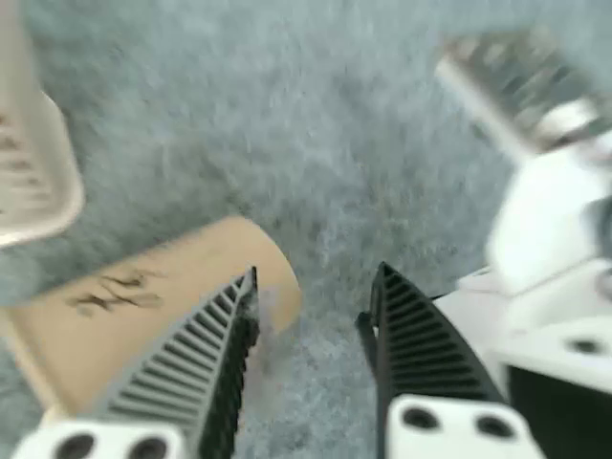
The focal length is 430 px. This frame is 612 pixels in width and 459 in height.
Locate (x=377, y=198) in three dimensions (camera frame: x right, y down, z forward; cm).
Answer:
(4.2, -1.5, 22.9)

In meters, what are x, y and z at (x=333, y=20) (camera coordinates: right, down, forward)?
(0.020, -0.118, 0.249)

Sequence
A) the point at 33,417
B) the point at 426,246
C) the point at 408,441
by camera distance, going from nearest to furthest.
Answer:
the point at 408,441
the point at 33,417
the point at 426,246

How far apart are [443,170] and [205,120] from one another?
0.13m

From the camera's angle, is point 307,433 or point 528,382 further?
point 307,433

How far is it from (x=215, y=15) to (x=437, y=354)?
203 millimetres

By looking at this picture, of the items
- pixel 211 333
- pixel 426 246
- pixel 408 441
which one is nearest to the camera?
pixel 408 441

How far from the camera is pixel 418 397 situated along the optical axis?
0.275 ft

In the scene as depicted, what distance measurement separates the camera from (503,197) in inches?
10.03

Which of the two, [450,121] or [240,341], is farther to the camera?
[450,121]

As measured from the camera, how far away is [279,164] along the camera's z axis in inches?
8.52

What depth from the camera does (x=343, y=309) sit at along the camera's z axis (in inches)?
8.28

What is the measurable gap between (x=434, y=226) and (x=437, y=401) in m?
0.16

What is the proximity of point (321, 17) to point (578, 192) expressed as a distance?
0.607ft

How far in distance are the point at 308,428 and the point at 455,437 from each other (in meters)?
0.14

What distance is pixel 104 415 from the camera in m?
0.08

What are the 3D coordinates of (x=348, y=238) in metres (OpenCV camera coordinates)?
(0.026, 0.006, 0.219)

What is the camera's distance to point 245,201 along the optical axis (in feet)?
0.68

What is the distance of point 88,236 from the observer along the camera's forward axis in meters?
0.18

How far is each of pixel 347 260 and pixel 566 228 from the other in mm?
114

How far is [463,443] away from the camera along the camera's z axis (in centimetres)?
6.9

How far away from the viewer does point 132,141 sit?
0.20m
